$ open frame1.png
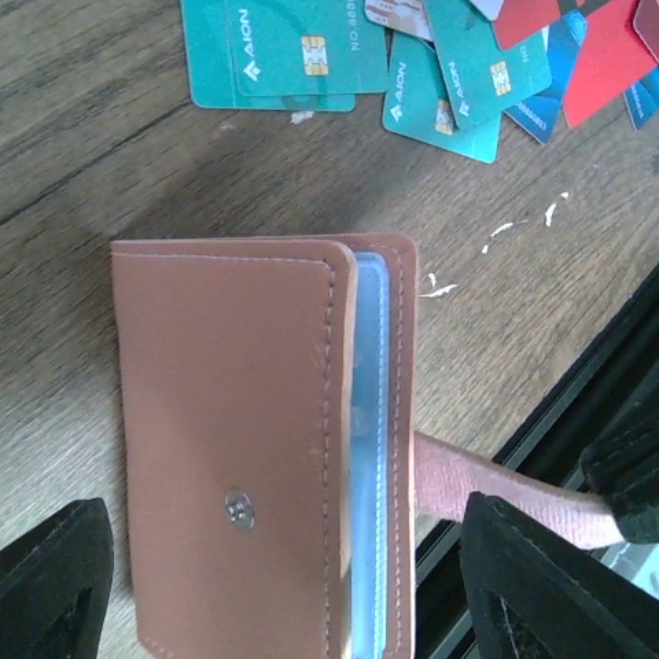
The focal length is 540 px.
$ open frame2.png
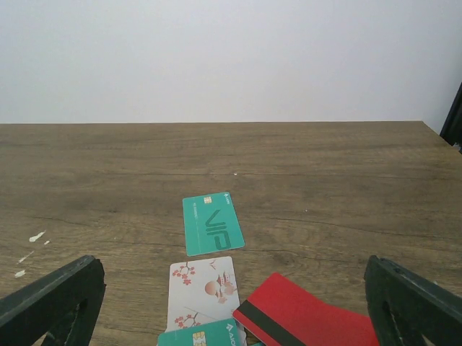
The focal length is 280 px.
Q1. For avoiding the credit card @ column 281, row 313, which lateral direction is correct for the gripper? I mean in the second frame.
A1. left

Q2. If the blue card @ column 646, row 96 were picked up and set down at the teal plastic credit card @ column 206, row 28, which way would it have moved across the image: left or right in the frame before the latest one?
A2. left

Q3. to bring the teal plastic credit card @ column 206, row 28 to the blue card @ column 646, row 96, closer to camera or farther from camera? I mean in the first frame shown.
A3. farther

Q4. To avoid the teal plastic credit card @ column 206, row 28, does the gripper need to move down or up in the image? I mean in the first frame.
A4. down

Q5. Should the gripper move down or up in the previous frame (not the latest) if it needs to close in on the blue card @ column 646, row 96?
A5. up

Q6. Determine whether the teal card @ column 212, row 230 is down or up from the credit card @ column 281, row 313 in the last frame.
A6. up

